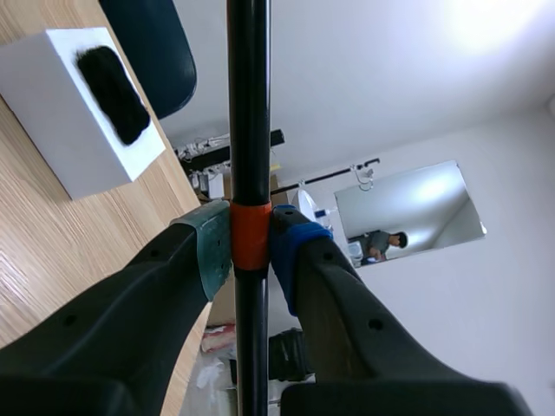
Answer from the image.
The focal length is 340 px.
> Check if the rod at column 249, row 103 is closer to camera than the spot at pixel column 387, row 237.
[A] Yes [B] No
A
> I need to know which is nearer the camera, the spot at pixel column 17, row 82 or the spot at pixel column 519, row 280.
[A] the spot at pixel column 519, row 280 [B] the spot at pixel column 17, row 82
B
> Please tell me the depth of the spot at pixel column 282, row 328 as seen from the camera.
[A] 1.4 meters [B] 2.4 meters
B
